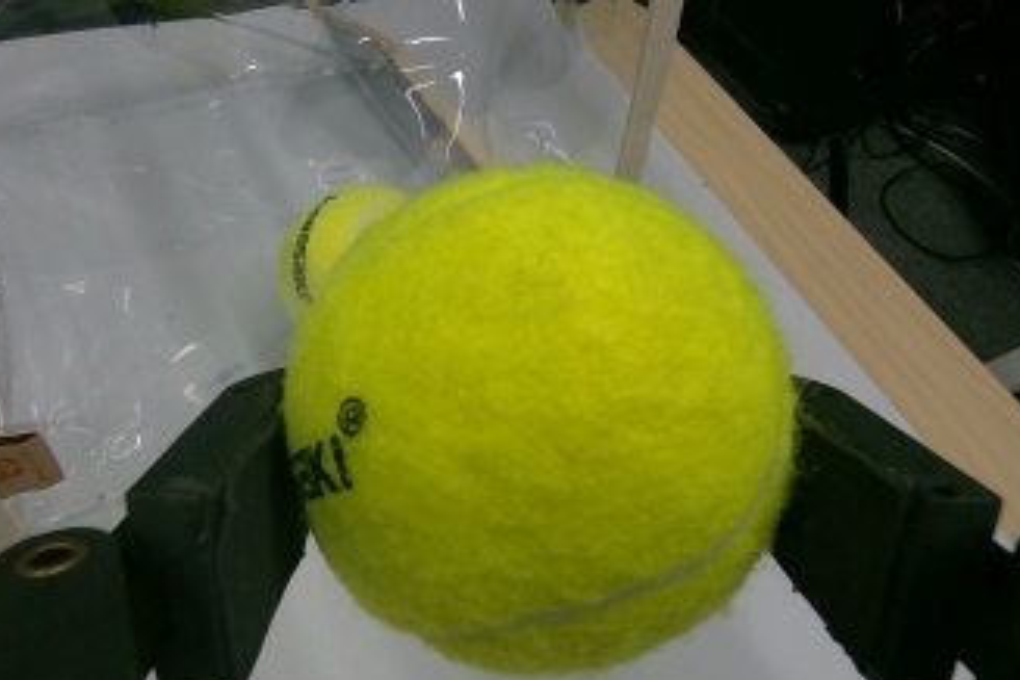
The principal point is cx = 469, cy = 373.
so where's the brown tag relative to the camera? x, y, z please, in centimetres, axes x right, y down, z forward. (-13.1, 2.5, 19.3)
How is the yellow tennis ball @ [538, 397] positioned relative to the camera? Give its x, y, z in centimetres, where the axes are x right, y down, z forward. (0.7, 0.2, 6.6)
